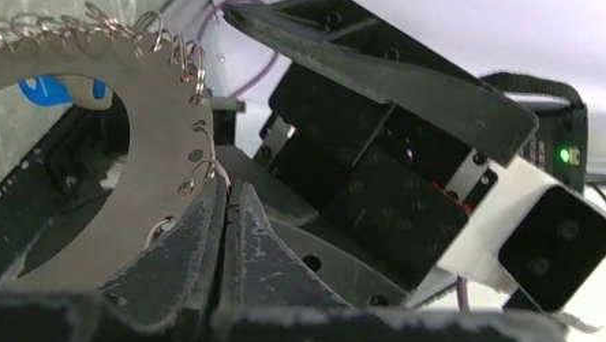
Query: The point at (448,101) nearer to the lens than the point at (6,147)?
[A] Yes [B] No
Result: A
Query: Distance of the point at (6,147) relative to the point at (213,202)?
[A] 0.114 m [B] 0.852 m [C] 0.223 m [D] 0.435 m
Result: D
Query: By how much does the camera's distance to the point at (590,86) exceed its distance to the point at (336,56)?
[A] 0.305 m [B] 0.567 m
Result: B
